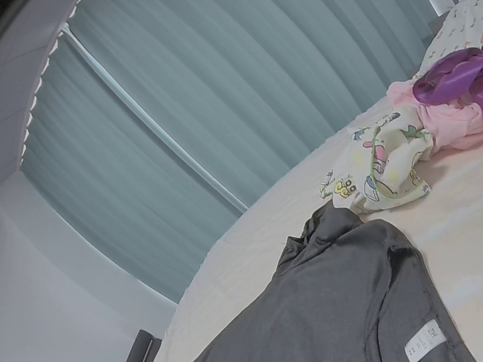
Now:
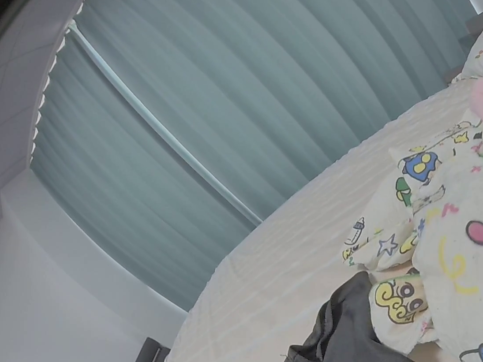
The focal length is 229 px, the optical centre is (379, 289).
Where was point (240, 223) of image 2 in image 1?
[228, 211]
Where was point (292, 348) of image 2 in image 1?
[289, 238]
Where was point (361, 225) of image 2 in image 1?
[331, 174]
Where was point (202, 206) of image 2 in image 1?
[192, 197]
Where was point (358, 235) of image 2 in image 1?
[329, 179]
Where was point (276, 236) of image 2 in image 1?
[267, 209]
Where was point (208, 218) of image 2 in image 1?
[198, 208]
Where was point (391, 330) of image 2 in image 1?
[341, 200]
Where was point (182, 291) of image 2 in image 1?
[172, 283]
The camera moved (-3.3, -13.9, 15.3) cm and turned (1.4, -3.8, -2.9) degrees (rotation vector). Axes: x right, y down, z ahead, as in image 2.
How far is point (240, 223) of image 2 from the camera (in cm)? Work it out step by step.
Same point in image 1: (228, 211)
Lens distortion: too large to triangulate
Depth by eye: about 142.3 cm
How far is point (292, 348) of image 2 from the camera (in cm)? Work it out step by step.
Same point in image 1: (289, 238)
Lens distortion: too large to triangulate
Depth by eye: about 21.5 cm
